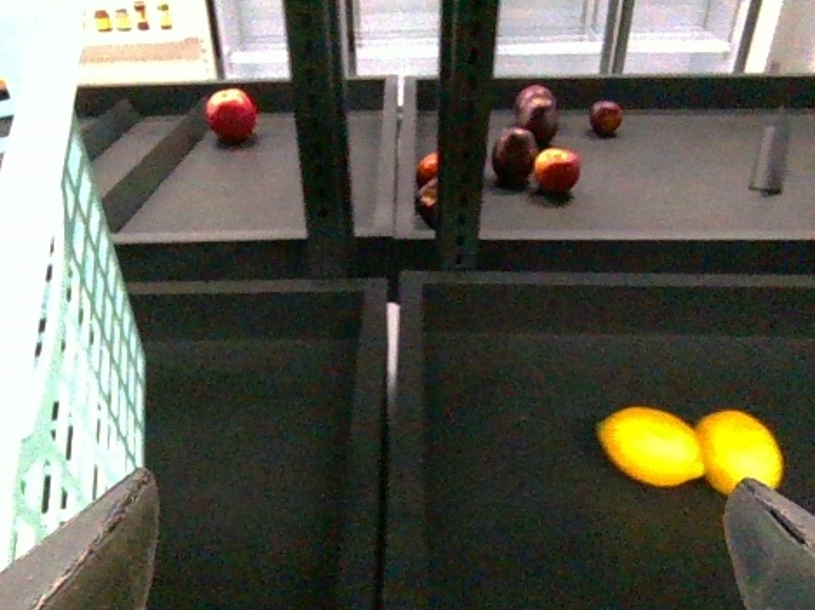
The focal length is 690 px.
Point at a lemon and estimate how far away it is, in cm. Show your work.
Location: (652, 447)
Edge pixels: (603, 446), (699, 446)
Size in pixels = 699 - 603 = 96 px
Actual size ≈ 8.0 cm
Distance = focal length * actual size / size in pixels = 690 * 8.0 / 96 = 57.5 cm
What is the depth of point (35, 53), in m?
0.25
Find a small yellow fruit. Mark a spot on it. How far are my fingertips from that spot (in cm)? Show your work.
Where the fingertips would meet: at (438, 499), depth ≈ 10.0 cm
Small yellow fruit: at (741, 449), depth ≈ 58.0 cm
Forward = object depth - fingertip depth = 58.0 - 10.0 = 48.0 cm
Right of the fingertips ≈ 29.3 cm
Down from the fingertips ≈ 6.6 cm
Total distance = sqrt(forward^2 + right^2 + down^2) = sqrt(48.0^2 + 29.3^2 + 6.6^2) = 56.6 cm
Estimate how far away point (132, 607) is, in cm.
9.1
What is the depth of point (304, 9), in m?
0.62
